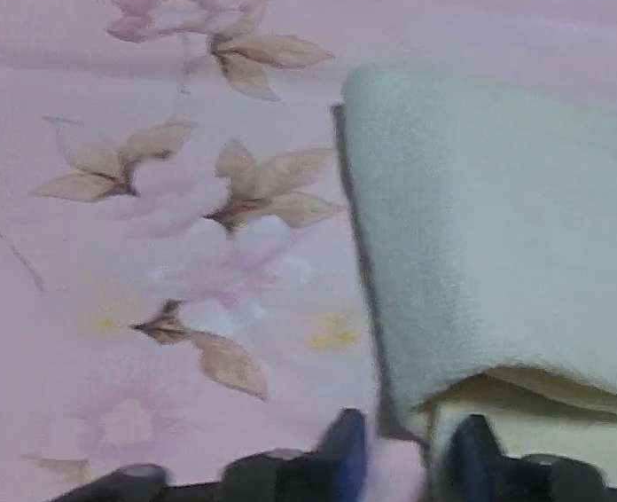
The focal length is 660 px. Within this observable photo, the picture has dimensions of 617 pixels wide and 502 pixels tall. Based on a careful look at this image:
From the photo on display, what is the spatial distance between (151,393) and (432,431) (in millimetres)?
67

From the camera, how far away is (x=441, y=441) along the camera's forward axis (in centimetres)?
14.3

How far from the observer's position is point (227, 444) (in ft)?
0.476

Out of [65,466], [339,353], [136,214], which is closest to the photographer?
[65,466]

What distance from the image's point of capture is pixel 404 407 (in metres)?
0.149

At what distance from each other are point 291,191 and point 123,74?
0.093 m

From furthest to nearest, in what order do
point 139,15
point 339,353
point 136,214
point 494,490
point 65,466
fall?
point 139,15
point 136,214
point 339,353
point 65,466
point 494,490

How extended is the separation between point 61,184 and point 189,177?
0.042m

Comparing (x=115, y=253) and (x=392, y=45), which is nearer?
(x=115, y=253)

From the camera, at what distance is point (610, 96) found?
289mm

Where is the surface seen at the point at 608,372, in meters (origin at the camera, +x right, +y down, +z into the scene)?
(0.073, 0.030, 0.148)

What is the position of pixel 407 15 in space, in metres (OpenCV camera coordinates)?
(0.046, -0.117, 0.311)

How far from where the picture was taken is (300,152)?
0.223 metres

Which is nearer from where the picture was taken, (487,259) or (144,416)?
(144,416)

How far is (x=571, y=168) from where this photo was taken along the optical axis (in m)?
0.215

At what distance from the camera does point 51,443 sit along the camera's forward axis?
140 millimetres

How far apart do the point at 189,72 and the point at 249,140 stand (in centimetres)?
5.0

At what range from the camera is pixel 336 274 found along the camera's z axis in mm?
184

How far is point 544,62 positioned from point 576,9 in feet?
0.302

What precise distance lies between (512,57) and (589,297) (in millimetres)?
170

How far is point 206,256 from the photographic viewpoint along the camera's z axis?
18.5 cm

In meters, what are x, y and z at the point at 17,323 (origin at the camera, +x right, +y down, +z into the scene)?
(-0.078, 0.018, 0.162)

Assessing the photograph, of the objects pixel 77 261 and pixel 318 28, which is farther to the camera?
pixel 318 28
